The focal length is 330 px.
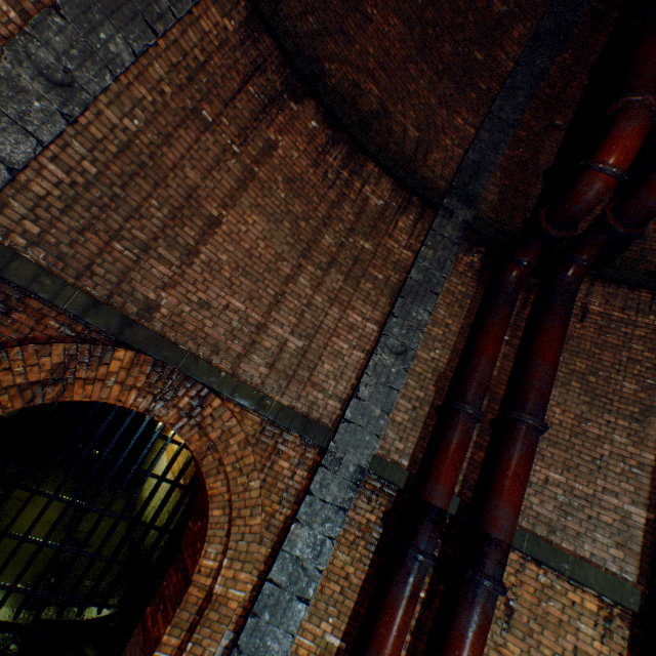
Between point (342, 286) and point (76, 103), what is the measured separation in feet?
13.1

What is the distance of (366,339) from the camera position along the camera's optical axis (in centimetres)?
559

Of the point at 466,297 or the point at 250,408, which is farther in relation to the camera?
the point at 466,297

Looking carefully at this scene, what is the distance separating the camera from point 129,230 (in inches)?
160

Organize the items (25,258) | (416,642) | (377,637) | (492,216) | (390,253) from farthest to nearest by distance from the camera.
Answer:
1. (492,216)
2. (390,253)
3. (416,642)
4. (377,637)
5. (25,258)

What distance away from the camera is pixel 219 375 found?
455 cm

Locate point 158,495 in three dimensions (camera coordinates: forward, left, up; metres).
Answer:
(9.31, 4.82, -4.76)

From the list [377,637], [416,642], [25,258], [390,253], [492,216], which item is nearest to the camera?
[25,258]

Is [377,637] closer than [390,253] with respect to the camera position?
Yes

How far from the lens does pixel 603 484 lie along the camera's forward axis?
484cm

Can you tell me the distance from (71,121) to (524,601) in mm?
8051

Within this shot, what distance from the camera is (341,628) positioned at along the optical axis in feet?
14.6

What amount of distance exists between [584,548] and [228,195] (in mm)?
7120

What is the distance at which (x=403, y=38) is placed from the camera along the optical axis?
6418 mm

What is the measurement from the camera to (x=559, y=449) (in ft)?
16.9

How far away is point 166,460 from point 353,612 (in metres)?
8.23

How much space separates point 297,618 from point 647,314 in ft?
24.1

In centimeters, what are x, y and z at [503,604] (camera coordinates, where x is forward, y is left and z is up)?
(449, -241, -378)

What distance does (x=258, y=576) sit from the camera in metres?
4.44

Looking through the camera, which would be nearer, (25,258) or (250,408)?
(25,258)

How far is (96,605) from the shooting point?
6.09 m

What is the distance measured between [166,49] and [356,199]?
132 inches

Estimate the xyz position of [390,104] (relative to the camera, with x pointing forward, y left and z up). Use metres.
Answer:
(6.47, -1.22, 4.42)
